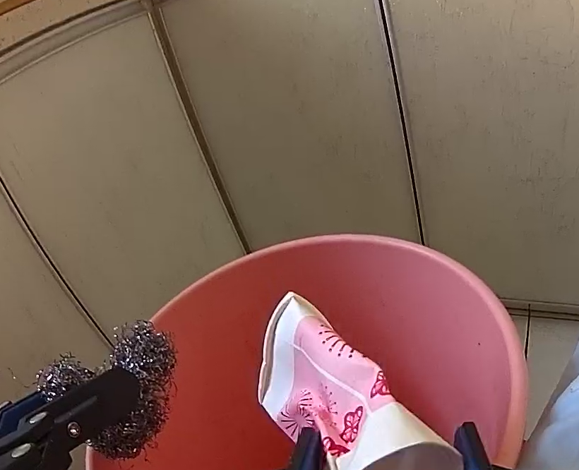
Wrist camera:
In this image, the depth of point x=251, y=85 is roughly 69.1 cm.
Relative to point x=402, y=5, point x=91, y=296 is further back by 8.8 cm.
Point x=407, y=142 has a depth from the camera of 63.1 cm.
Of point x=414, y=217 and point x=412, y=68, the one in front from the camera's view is point x=412, y=68.
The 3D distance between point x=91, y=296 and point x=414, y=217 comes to 52.7 cm.
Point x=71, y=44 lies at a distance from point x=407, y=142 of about 53.4 cm.
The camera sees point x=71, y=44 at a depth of 54.8 cm.
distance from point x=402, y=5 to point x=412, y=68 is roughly 9.3 cm
